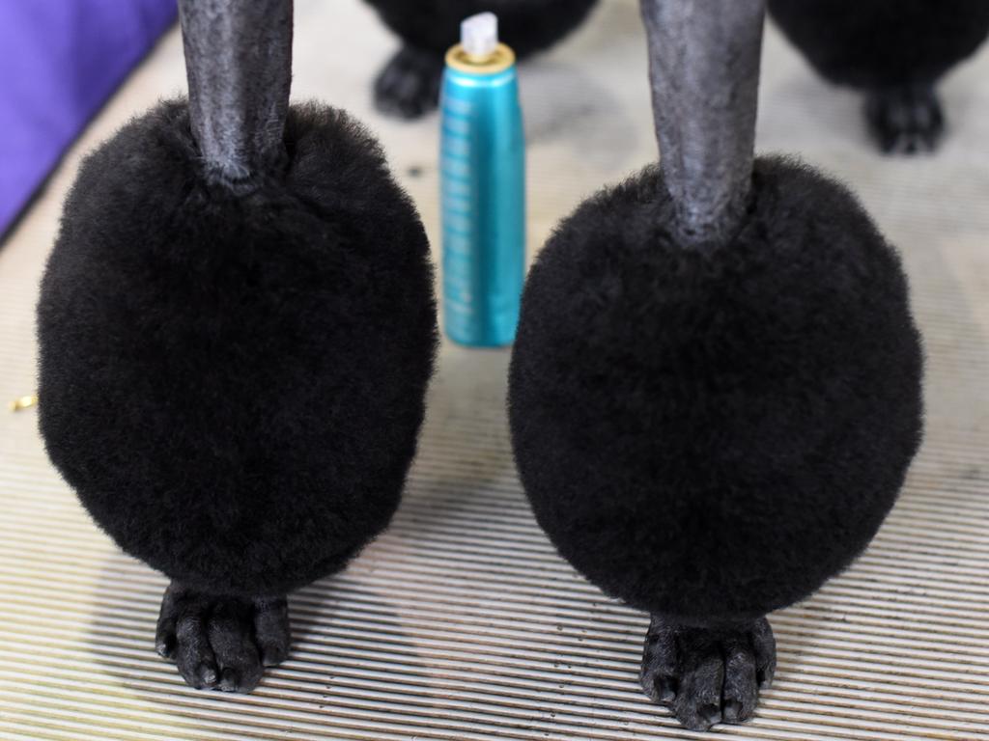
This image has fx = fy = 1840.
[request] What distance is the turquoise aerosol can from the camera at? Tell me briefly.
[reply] Roughly 110.4 centimetres from the viewpoint.
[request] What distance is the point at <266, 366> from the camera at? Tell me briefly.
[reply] Roughly 81.5 centimetres from the viewpoint.
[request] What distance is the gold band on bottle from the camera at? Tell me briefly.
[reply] Roughly 108.3 centimetres from the viewpoint.
